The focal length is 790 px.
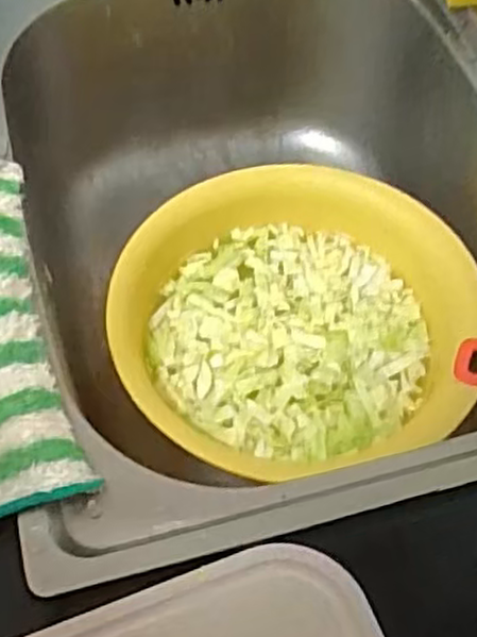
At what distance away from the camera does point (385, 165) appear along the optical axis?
2.469 feet

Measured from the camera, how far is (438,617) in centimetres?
37.8

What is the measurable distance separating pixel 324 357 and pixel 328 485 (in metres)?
0.21

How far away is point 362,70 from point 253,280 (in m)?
0.24

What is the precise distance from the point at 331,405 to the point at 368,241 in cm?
15.8

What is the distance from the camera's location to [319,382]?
604 millimetres

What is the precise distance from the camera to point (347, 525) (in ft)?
1.28

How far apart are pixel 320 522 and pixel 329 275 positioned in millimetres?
300

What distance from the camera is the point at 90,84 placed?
0.73m

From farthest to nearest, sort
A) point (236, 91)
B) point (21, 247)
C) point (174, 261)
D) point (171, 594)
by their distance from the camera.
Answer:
point (236, 91) > point (174, 261) > point (21, 247) > point (171, 594)

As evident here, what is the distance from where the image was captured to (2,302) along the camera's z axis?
45.6cm

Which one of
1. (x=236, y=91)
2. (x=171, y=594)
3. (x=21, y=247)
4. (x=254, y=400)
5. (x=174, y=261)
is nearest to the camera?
(x=171, y=594)

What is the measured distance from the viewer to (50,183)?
64.9cm

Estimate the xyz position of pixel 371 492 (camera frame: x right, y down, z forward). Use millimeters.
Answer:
(69, 91, 403)

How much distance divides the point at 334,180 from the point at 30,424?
351mm

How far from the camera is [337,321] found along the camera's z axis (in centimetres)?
63.4

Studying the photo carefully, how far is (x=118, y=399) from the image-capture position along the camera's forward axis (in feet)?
2.38

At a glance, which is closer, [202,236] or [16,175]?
[16,175]

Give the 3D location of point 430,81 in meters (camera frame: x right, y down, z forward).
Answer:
(0.160, -0.196, 0.666)

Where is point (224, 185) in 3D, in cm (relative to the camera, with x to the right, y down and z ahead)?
(-1.1, -10.9, 65.9)

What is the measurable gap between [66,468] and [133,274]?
0.24 metres

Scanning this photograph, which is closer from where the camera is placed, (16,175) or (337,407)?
(16,175)

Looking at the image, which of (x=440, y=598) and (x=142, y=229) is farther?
(x=142, y=229)
